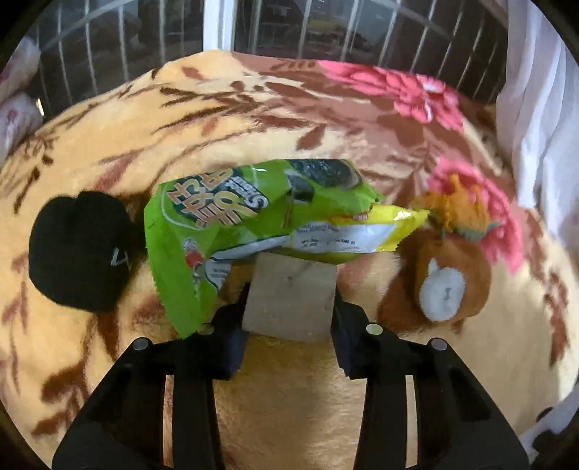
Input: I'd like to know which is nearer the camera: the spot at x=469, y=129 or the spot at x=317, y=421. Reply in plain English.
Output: Closer: the spot at x=317, y=421
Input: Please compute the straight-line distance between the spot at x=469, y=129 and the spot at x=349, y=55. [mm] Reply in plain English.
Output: About 340 mm apart.
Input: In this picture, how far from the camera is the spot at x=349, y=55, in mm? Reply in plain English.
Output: Its depth is about 416 mm.
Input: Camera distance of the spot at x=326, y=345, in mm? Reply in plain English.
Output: Maybe 105 mm.
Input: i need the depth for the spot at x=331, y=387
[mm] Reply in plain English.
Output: I'd estimate 92 mm.
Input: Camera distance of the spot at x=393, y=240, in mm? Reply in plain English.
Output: About 111 mm from the camera.
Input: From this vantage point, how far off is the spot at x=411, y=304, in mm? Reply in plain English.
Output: Estimated at 124 mm.
